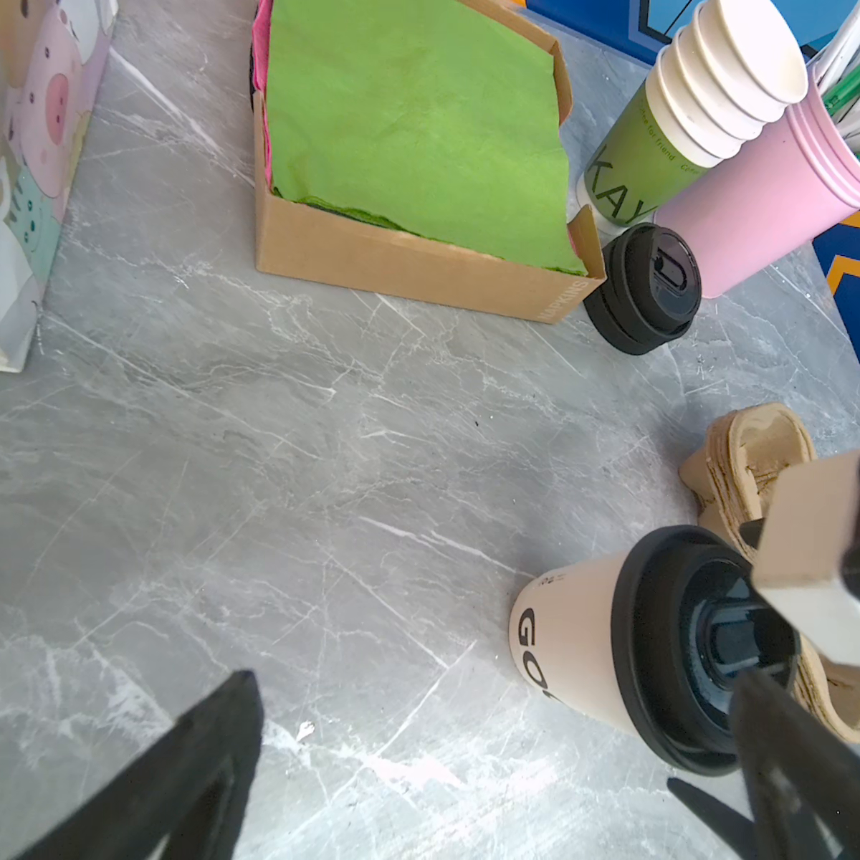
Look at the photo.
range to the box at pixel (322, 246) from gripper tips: 22.5 cm
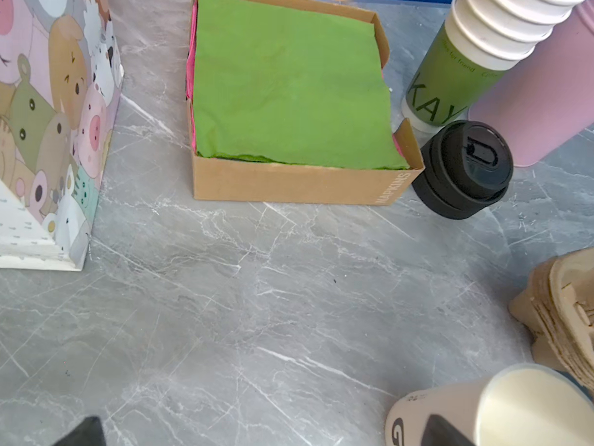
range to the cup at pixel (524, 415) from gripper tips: 20.8 cm
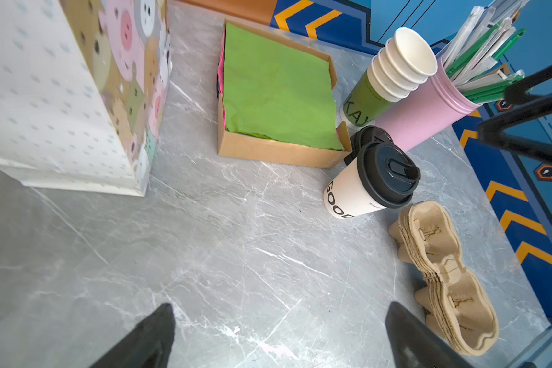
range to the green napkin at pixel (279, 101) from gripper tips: 30.7 cm
